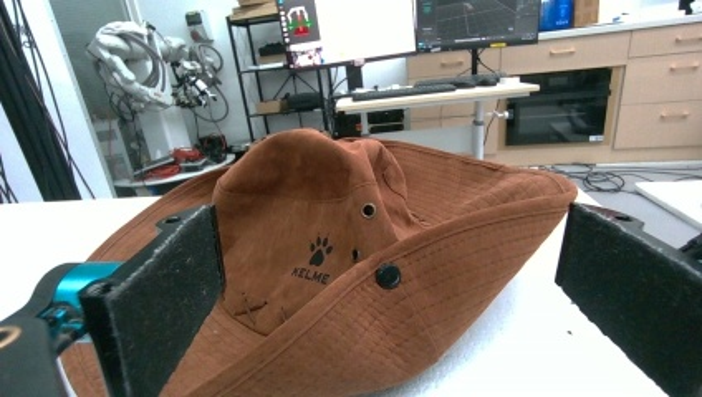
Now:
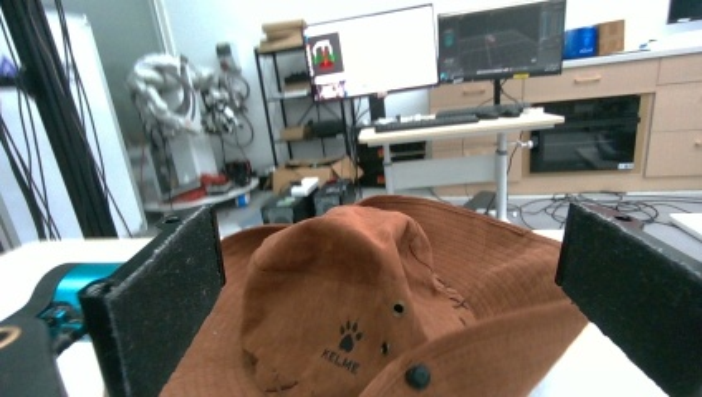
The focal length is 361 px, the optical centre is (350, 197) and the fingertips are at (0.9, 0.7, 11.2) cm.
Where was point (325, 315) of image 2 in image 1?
[295, 234]
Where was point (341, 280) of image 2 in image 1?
[311, 198]
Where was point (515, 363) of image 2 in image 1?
[486, 258]
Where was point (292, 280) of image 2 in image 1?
[260, 203]
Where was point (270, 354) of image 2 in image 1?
[239, 279]
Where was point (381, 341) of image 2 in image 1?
[352, 249]
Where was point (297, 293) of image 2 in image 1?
[266, 216]
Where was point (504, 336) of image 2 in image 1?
[475, 232]
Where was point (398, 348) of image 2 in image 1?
[368, 250]
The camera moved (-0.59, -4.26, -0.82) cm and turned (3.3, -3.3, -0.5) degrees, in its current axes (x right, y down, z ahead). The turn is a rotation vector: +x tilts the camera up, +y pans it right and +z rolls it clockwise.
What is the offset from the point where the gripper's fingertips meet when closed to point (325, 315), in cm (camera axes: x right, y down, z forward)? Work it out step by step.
Match in image 1: (295, 234)
Lens distortion: small
Corrected for the turn = (295, 234) rotated by (-3.3, 3.3, 0.5) degrees = (315, 254)
Parallax in y = 254 - 315 = -61 px
Pixels from centre = 254 - 197 = 57 px
Depth = (focal length * move down - pixels from centre * move ahead) / parallax = (361 * (-4.26) - 57 * (-0.82)) / (-61) = (-1537.86 - (-46.74)) / (-61) = -1491.12 / (-61) = 24.4 cm
Right of the camera = (x - centre x) * depth / focal length = (325 - 350) * 24.4 / 361 = -1.7 cm
Down from the camera = (y - centre y) * depth / focal length = (315 - 197) * 24.4 / 361 = 8.0 cm
Offset = (right, down, depth) - fingertips = (-1.7, 8.0, 24.4) - (0.9, 0.7, 11.2) = (-2.6, 7.3, 13.2) cm
Would the fingertips close on that exact spot? no
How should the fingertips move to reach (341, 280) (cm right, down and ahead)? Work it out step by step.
Match in image 1: (311, 198)
Lens distortion: small
Corrected for the turn = (311, 198) rotated by (-3.3, 3.3, 0.5) degrees = (332, 219)
Parallax in y = 219 - 280 = -61 px
Pixels from centre = 219 - 197 = 22 px
Depth = (focal length * move down - pixels from centre * move ahead) / parallax = (361 * (-4.26) - 22 * (-0.82)) / (-61) = (-1537.86 - (-18.04)) / (-61) = -1519.82 / (-61) = 24.9 cm
Right of the camera = (x - centre x) * depth / focal length = (341 - 350) * 24.9 / 361 = -0.6 cm
Down from the camera = (y - centre y) * depth / focal length = (280 - 197) * 24.9 / 361 = 5.7 cm
Offset = (right, down, depth) - fingertips = (-0.6, 5.7, 24.9) - (0.9, 0.7, 11.2) = (-1.5, 5.0, 13.7) cm
Would the fingertips close on that exact spot? no
